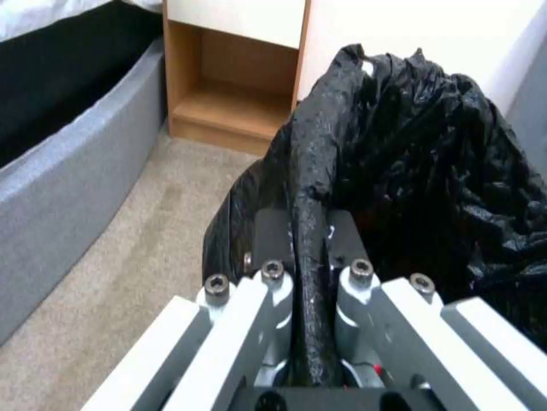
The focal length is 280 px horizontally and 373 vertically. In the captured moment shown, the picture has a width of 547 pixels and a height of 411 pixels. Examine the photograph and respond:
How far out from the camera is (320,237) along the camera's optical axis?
103mm

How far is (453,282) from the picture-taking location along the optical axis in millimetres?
231

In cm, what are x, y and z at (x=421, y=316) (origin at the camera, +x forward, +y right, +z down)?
(6.9, 3.7, 2.1)

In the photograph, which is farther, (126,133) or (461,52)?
(461,52)

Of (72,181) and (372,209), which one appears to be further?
(72,181)

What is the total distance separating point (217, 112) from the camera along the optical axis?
929 millimetres

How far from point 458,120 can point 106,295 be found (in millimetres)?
582

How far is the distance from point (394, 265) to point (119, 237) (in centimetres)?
58.4

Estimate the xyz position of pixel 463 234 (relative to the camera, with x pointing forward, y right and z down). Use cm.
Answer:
(22.0, 15.2, 1.9)

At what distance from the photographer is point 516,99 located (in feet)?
3.392

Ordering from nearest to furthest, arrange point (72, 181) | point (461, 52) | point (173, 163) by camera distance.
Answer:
1. point (72, 181)
2. point (173, 163)
3. point (461, 52)

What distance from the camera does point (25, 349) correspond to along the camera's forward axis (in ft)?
1.448

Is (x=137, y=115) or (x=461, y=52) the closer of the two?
(x=137, y=115)

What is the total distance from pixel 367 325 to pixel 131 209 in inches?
27.64

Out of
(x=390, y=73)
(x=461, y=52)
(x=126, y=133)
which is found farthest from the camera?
(x=461, y=52)

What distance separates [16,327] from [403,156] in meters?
0.604

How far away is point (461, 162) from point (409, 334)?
18.1 cm

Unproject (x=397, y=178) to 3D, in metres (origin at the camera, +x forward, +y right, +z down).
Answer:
(0.205, 0.092, -0.014)

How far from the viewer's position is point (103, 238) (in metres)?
0.607

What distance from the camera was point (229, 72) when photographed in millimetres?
1105

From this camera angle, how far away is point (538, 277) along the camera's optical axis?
0.195 m

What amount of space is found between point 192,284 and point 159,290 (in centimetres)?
6.2

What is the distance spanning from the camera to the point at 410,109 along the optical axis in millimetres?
182
